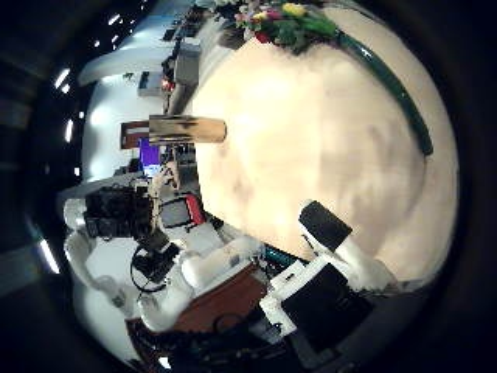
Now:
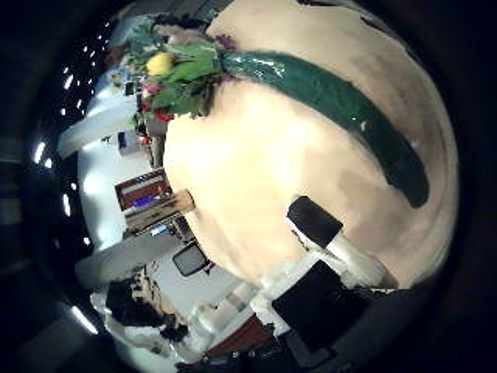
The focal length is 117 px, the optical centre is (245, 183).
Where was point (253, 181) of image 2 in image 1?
[328, 107]
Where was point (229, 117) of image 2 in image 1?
[319, 62]
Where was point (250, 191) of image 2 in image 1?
[320, 116]
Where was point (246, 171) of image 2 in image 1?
[322, 99]
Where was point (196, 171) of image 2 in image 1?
[253, 97]
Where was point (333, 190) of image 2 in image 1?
[384, 127]
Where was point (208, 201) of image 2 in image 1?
[254, 128]
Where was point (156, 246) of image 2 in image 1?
hidden
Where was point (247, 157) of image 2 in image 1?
[328, 90]
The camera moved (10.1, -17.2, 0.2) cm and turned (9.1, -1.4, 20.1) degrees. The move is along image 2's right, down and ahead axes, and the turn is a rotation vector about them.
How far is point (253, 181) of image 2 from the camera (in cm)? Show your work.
In image 1: (328, 107)
Lens distortion: too large to triangulate
Depth by eye: about 20.2 cm
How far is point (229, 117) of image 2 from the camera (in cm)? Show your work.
In image 1: (319, 62)
Lens distortion: too large to triangulate
Depth by eye: about 19.0 cm
